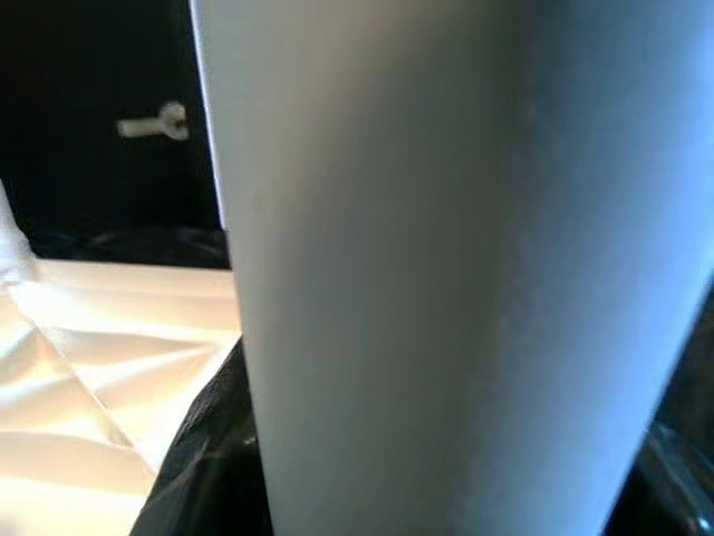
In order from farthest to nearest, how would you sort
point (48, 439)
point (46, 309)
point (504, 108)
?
point (46, 309) > point (48, 439) > point (504, 108)

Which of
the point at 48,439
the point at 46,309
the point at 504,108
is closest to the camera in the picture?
the point at 504,108

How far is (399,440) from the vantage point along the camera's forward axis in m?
0.060

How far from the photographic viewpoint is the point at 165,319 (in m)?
0.415

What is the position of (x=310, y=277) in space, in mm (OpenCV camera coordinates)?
(-5, 2, 54)

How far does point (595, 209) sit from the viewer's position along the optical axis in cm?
4.7

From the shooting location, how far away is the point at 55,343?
386 mm

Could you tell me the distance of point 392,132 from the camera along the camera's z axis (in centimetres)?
4.6

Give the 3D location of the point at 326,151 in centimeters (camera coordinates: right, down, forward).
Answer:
(-0.3, -1.2, 4.8)

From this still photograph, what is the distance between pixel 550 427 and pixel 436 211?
0.109ft

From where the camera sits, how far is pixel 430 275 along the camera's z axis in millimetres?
51

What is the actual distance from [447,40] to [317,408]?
47mm

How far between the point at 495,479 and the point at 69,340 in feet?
1.390

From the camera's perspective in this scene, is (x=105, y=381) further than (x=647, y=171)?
Yes

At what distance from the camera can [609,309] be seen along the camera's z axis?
0.052 metres

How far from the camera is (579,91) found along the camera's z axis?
43mm

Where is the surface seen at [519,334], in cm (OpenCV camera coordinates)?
(1.9, 0.8, 5.3)

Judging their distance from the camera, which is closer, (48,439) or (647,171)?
(647,171)

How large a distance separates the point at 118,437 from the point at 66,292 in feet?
0.830

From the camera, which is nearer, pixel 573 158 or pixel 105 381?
pixel 573 158

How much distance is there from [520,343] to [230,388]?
4.3 cm

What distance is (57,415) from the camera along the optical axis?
286 mm
